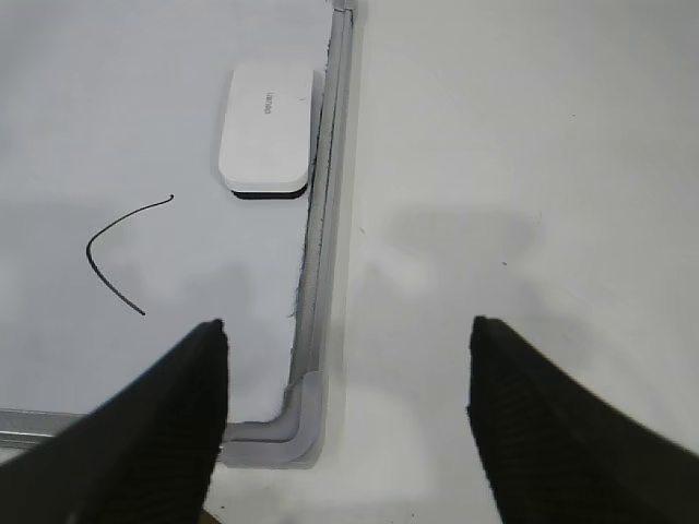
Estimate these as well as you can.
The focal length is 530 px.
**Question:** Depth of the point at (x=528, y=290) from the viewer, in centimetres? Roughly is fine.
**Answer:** 34 centimeters.

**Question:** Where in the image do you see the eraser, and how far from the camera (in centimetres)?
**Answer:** (x=267, y=129), 37 centimeters

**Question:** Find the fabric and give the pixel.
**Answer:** Fabric not found.

